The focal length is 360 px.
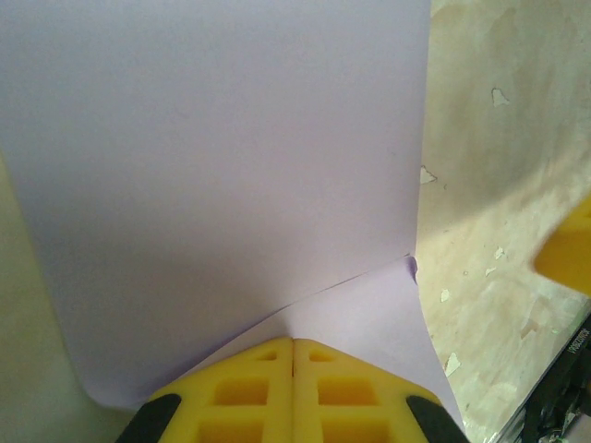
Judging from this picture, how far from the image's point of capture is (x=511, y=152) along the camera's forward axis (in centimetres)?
15.5

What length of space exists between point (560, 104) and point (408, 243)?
130mm

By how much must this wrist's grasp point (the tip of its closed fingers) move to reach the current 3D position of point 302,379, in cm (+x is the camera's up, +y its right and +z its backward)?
(0.5, 0.2, 2.5)

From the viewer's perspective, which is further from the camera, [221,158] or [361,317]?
[361,317]

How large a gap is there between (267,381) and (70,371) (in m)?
0.04

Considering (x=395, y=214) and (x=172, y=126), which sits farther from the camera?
(x=395, y=214)

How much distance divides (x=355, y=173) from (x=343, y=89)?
22 mm

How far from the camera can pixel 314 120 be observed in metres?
0.08

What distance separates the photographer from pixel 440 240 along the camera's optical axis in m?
0.13

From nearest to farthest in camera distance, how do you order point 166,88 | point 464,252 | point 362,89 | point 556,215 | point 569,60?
point 166,88
point 362,89
point 464,252
point 569,60
point 556,215

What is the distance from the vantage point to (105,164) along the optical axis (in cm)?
5.9

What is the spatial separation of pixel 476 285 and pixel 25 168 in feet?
0.56

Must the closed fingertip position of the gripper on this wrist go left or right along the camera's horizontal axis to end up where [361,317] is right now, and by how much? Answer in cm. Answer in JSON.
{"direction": "right", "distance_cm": 2.1}

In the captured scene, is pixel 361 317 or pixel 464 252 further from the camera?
pixel 464 252

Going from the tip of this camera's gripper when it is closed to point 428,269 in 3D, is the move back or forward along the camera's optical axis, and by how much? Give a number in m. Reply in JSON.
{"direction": "forward", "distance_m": 0.038}

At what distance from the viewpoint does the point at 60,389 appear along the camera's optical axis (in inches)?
2.43

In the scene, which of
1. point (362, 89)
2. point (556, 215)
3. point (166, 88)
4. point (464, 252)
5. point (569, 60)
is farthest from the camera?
point (556, 215)

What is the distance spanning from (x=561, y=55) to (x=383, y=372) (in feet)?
0.59

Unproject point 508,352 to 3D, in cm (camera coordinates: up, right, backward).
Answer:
(-7.6, 13.1, -21.5)

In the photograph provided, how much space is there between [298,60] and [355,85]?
0.062 ft

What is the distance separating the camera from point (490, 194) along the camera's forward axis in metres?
0.15

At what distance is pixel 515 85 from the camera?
144 mm

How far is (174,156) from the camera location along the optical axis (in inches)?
2.59

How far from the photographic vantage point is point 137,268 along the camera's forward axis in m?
0.07

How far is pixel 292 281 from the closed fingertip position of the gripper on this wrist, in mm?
20

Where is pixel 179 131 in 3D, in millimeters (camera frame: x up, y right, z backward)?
(17, -20, -65)

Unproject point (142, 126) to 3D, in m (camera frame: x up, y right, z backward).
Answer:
(0.017, -0.025, -0.061)
